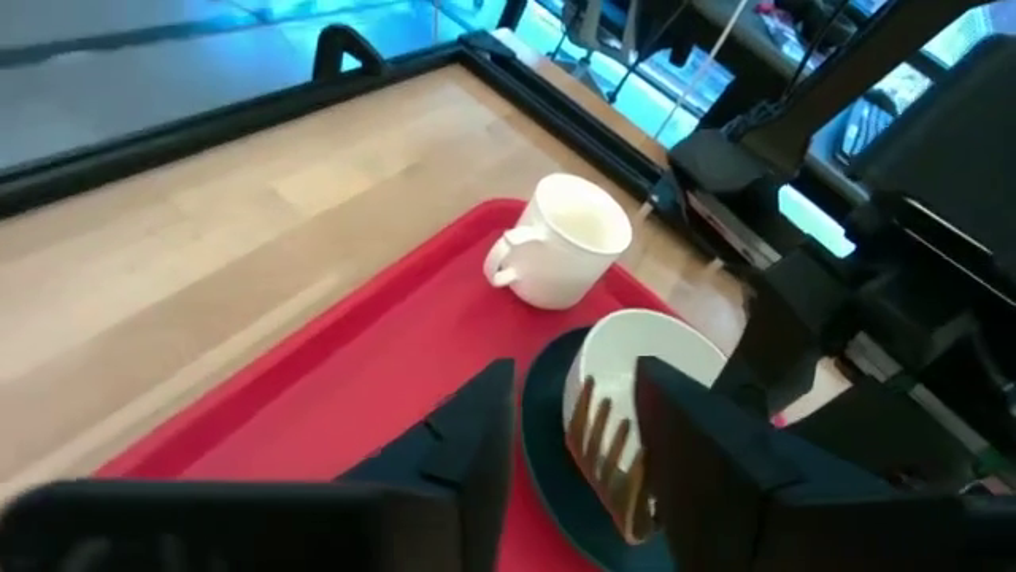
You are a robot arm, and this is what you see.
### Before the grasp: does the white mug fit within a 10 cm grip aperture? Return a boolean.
true

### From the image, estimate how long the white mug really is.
Approximately 12 cm.

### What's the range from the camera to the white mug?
I'd say 41 cm.

